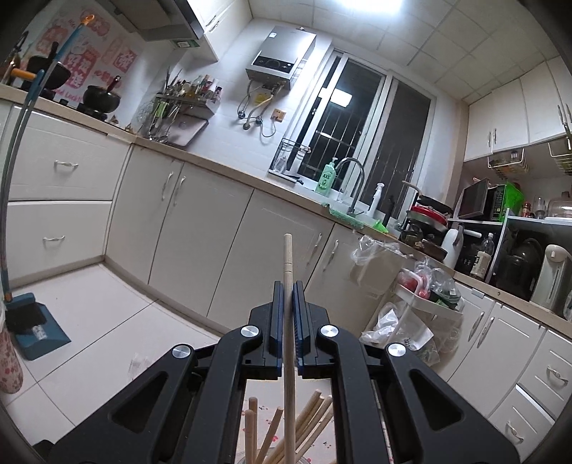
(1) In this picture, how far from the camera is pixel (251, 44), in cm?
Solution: Maybe 133.9 cm.
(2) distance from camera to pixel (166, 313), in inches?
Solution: 37.8 in or so.
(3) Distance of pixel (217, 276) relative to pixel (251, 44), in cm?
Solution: Best guess: 182.7 cm.
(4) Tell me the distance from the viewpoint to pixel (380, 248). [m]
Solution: About 0.781 m from the camera.
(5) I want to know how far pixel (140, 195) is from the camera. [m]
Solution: It's about 0.941 m away.
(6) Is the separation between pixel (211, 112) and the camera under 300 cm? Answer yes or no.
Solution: Yes.
